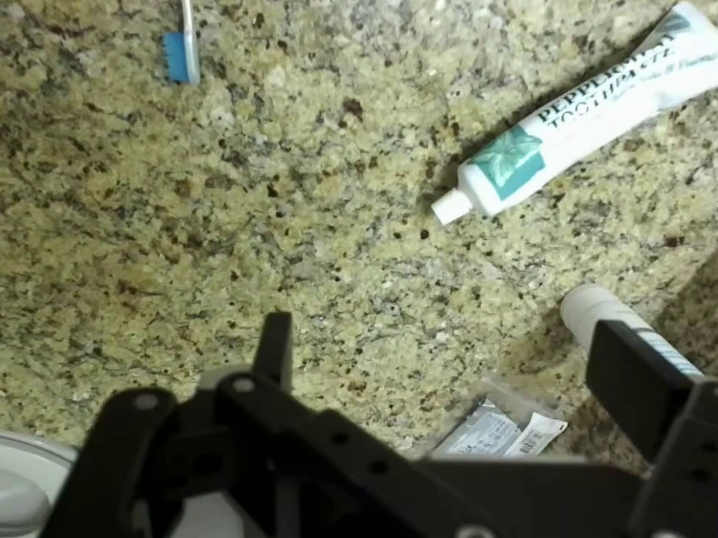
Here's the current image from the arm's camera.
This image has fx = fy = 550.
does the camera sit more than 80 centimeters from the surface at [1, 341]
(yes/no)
No.
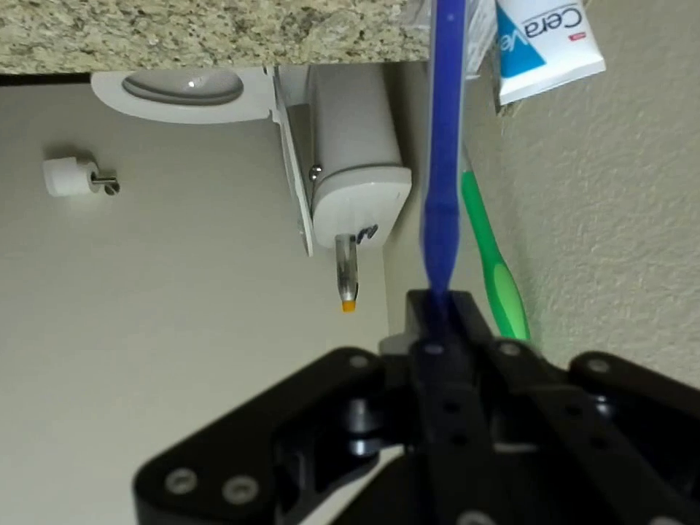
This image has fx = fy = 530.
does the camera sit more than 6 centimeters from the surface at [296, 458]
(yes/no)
Yes.
